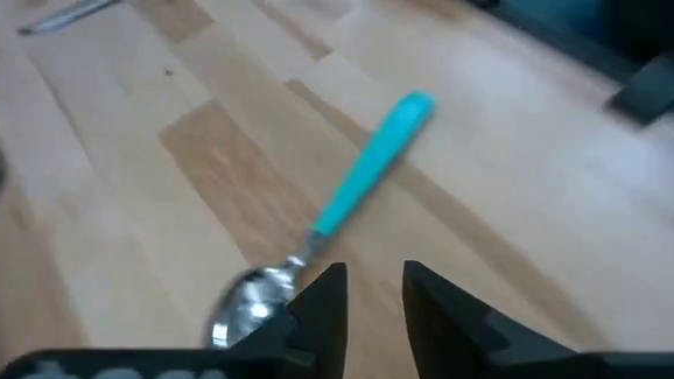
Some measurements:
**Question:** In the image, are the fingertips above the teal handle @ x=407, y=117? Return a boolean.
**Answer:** False.

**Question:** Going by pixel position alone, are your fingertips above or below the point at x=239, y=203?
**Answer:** In the photo, the fingertips are below the point at x=239, y=203.

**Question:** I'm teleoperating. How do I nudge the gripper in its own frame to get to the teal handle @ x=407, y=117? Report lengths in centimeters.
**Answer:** Shift 2.7 cm to the right, 3.3 cm up and 13.4 cm forward.

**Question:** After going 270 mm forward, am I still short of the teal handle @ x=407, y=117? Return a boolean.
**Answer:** false

